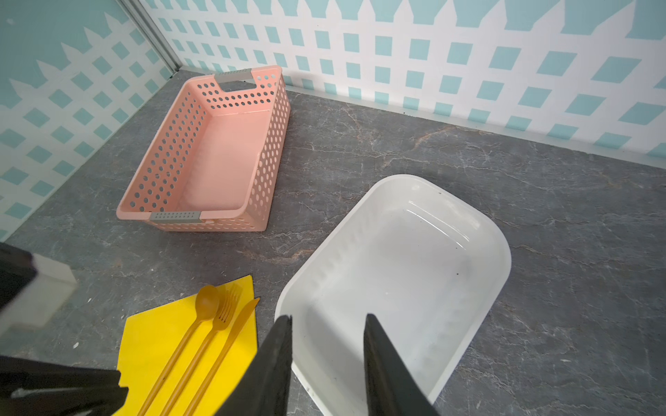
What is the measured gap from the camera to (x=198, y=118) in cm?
49.5

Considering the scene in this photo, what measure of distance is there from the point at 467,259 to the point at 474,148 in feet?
0.578

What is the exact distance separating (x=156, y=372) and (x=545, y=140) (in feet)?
2.091

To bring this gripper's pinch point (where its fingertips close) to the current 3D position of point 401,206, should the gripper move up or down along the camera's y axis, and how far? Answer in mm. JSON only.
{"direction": "up", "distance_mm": 41}

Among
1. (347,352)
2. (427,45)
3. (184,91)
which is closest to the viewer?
(347,352)

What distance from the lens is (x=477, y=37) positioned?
1.087ft

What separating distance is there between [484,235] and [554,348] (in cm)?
12.7

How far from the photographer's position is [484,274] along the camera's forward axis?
10.40 inches

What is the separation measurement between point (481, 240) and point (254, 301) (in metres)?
0.297

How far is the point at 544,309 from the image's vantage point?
0.262 meters

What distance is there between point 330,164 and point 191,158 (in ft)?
0.945

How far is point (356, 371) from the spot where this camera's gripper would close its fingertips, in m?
0.218

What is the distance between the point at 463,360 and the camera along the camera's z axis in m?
0.254

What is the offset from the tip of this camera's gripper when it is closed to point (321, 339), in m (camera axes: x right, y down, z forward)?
(-0.006, 0.111, 0.191)

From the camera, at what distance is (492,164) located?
14.00 inches

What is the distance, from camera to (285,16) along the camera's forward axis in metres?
0.442

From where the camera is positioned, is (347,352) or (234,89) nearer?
(347,352)

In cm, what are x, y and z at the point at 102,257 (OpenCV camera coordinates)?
(-39.5, 9.8, 40.9)

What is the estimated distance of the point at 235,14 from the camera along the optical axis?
0.491 meters

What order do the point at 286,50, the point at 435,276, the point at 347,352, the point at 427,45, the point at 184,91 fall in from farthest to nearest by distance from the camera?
1. the point at 286,50
2. the point at 184,91
3. the point at 427,45
4. the point at 435,276
5. the point at 347,352

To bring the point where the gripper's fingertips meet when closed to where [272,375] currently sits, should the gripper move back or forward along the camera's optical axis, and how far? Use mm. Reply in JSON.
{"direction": "back", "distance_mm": 27}

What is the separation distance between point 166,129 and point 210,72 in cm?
33.9

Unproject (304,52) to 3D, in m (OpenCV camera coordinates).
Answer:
(-0.047, -0.285, 0.483)

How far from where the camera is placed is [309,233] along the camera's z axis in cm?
35.7

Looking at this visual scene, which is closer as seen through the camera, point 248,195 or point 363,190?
point 248,195

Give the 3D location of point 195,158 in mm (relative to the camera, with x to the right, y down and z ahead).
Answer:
(-271, -78, 479)

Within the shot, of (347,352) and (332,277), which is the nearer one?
(347,352)
